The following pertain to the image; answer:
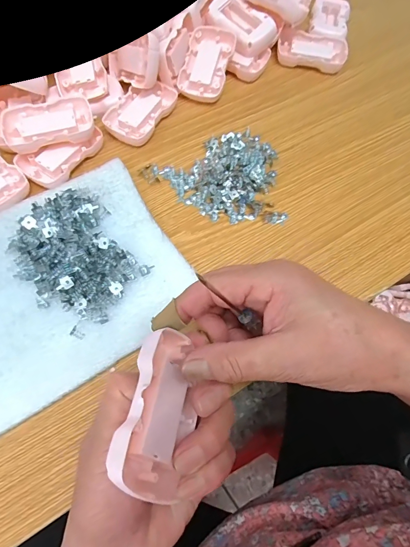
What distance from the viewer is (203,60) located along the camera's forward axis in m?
0.40

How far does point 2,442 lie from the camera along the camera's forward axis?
0.25m

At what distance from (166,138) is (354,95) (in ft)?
0.79

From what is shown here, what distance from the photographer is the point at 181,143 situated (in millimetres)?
375

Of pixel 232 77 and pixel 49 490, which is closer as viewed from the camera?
pixel 49 490

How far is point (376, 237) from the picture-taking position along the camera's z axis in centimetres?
33.8

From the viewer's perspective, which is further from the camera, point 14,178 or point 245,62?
point 245,62

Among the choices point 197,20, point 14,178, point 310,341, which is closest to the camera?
point 310,341

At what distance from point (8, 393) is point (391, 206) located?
400 millimetres

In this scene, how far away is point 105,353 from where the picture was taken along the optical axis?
0.897ft

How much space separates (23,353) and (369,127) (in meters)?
0.44

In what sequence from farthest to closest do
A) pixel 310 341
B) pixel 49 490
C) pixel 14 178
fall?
pixel 14 178, pixel 49 490, pixel 310 341

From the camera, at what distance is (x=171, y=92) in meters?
0.39

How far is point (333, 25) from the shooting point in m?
0.46

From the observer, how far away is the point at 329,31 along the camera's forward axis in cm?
44.8

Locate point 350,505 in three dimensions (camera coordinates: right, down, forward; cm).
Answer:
(12.7, 20.3, 29.0)

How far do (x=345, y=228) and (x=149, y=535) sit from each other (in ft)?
0.99

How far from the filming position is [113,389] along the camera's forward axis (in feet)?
0.63

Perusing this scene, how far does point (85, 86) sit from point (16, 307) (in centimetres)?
25.3

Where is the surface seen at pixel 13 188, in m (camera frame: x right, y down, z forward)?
(-0.192, -0.085, 0.333)

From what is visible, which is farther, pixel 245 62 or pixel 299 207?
pixel 245 62

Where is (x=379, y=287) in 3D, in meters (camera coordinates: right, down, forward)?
(0.167, 0.014, 0.318)

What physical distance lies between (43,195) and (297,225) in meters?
0.25
